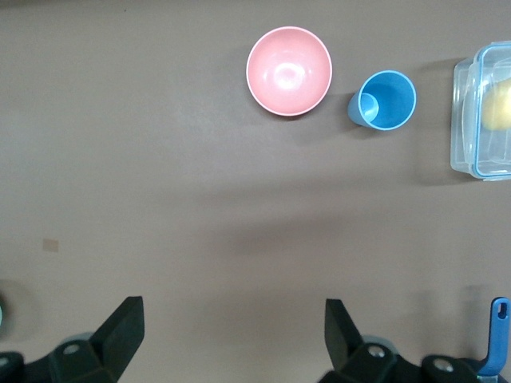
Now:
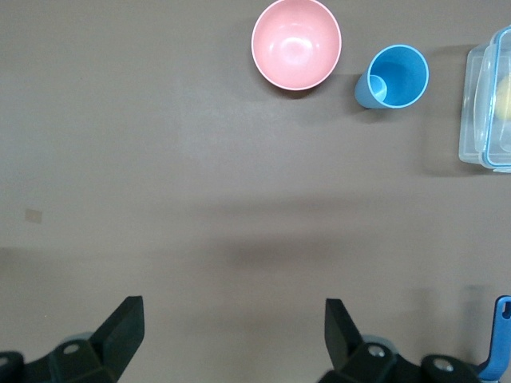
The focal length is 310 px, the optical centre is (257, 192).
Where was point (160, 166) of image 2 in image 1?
[167, 191]
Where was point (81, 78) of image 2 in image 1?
[87, 113]
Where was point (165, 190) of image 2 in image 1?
[173, 213]
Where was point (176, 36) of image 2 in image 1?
[173, 68]
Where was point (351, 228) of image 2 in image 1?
[351, 239]
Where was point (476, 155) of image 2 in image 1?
[466, 165]
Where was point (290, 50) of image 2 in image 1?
[283, 75]
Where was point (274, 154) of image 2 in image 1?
[274, 174]
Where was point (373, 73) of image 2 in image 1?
[365, 92]
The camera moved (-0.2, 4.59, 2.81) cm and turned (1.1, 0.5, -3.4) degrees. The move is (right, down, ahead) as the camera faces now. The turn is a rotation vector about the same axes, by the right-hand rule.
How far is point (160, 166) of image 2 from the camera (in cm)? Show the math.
Match in image 1: (167, 191)
Lens distortion: small
With the camera's turn undone = (167, 191) rotated by (-1.1, -0.5, 3.4) degrees = (164, 192)
Disparity in y = 192 - 166 = 26 px
Pixels from centre = 192 - 192 = 0 px
Depth = (focal length · move down - pixels from centre · move ahead) / disparity = (310 · 4.59 - 0 · 2.81) / 26 = (1422.9 - 0) / 26 = 1422.9 / 26 = 54.7 cm
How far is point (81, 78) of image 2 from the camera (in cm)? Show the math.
Match in image 1: (87, 113)
Lens distortion: small
With the camera's turn undone = (87, 113) rotated by (-1.1, -0.5, 3.4) degrees = (89, 109)
Disparity in y = 109 - 78 = 31 px
Pixels from centre = 109 - 192 = -83 px
Depth = (focal length · move down - pixels from centre · move ahead) / disparity = (310 · 4.59 - (-83) · 2.81) / 31 = (1422.9 - (-233.23)) / 31 = 1656.13 / 31 = 53.4 cm
